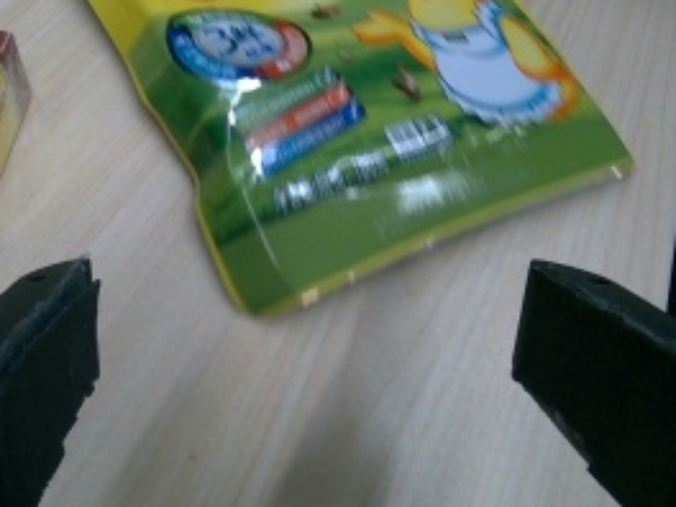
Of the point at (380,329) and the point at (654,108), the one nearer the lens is the point at (380,329).
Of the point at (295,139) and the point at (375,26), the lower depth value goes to the point at (295,139).
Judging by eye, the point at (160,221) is 14.7 cm from the camera.
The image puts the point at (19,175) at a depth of 14.3 cm.
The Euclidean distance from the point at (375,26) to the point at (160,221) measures 8.6 cm.
